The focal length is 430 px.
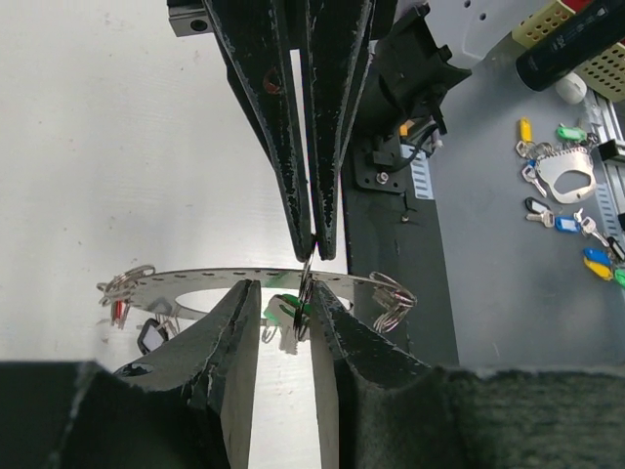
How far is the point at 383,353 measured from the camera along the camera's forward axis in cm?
8.4

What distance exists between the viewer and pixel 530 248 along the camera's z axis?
594 mm

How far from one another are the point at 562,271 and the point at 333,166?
596 mm

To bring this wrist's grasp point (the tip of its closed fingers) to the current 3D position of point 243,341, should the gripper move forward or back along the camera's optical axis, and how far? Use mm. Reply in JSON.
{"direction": "back", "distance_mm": 49}

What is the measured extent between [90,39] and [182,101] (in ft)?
0.351

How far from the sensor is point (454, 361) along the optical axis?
48.0 centimetres

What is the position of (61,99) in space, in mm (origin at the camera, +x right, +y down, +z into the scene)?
(-236, -127, 382)

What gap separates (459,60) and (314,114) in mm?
357

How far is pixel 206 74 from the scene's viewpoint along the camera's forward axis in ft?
1.502

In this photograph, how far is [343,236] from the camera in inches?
18.48

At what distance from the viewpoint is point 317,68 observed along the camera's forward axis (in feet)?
0.365

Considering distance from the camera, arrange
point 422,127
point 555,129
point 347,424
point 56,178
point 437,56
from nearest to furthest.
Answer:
point 347,424 < point 56,178 < point 437,56 < point 422,127 < point 555,129

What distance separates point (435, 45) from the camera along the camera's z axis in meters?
0.417

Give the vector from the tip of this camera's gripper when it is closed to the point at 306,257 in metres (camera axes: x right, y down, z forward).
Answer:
(0.008, -0.012, -0.011)

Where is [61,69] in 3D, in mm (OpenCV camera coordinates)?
(-241, -158, 390)

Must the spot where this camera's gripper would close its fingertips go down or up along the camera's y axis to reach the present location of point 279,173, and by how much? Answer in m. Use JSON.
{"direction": "up", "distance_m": 0.037}

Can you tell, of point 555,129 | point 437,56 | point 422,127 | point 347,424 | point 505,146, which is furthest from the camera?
point 555,129

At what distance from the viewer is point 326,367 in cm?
9.1

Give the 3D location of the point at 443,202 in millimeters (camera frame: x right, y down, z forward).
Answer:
(166, -40, 550)

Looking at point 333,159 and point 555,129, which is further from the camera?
point 555,129

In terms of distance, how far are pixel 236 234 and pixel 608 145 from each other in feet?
2.201

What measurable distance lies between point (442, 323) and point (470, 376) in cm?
48.3

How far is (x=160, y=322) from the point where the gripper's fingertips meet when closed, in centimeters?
25.1

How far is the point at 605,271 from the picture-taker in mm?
643

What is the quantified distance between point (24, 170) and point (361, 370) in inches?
15.25

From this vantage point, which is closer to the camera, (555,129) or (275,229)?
(275,229)

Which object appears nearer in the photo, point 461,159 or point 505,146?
point 461,159
